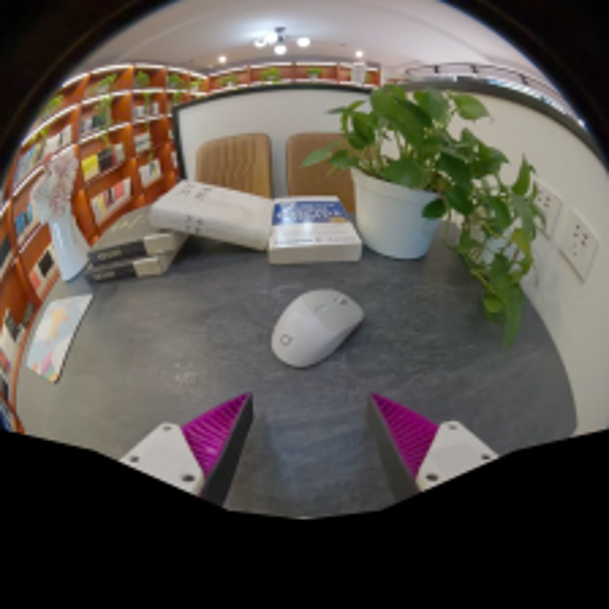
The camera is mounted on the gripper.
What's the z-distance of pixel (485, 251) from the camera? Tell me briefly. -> From where the picture was taken, pixel (485, 251) is about 286 millimeters away.
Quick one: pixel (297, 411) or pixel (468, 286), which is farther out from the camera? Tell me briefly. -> Between pixel (468, 286) and pixel (297, 411), the more distant from the lens is pixel (468, 286).
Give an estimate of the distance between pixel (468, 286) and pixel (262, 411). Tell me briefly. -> Taking depth into account, pixel (468, 286) and pixel (262, 411) are 355 millimeters apart.
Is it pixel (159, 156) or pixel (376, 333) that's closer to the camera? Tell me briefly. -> Depth-wise, of pixel (159, 156) and pixel (376, 333), the nearer is pixel (376, 333).
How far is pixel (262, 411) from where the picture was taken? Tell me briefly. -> In this image, the depth of pixel (262, 411) is roughly 199 millimeters.
